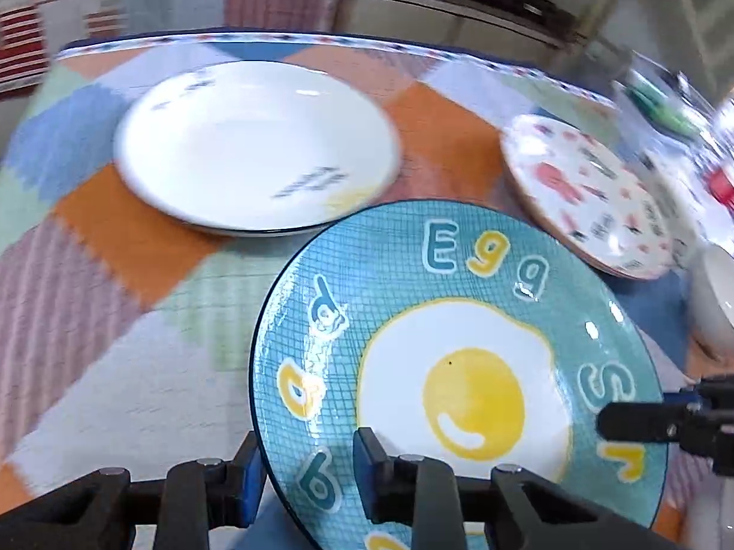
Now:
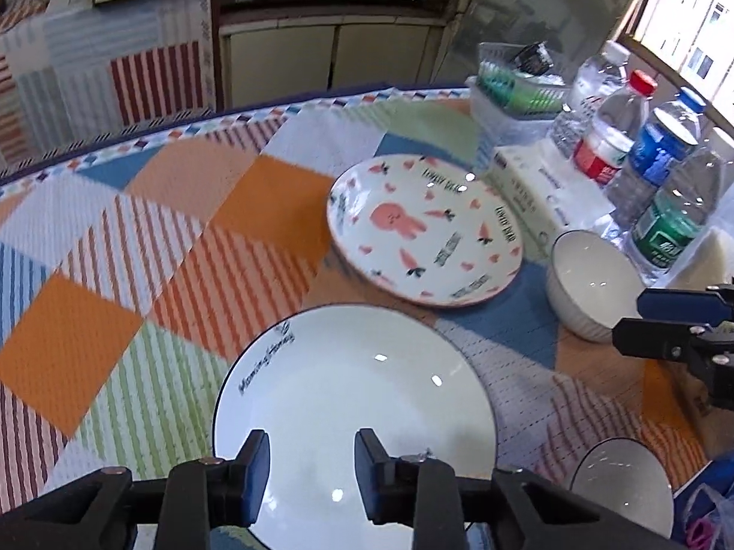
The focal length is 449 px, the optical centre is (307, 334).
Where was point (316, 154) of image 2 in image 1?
[474, 100]
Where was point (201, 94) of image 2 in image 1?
hidden
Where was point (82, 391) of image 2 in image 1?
[182, 254]
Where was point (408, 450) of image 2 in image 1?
[584, 411]
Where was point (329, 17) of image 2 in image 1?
[453, 5]
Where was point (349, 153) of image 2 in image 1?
[506, 109]
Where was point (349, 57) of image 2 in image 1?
hidden
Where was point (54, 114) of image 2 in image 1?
[156, 25]
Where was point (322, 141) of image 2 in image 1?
[479, 91]
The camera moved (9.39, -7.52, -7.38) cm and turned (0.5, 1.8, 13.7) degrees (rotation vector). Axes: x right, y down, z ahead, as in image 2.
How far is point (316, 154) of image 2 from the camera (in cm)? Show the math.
Same point in image 1: (474, 100)
Lens distortion: too large to triangulate
Depth by eye ≈ 49.8 cm
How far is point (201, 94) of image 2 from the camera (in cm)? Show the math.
Same point in image 1: hidden, so can't triangulate
Depth by eye ≈ 115.5 cm
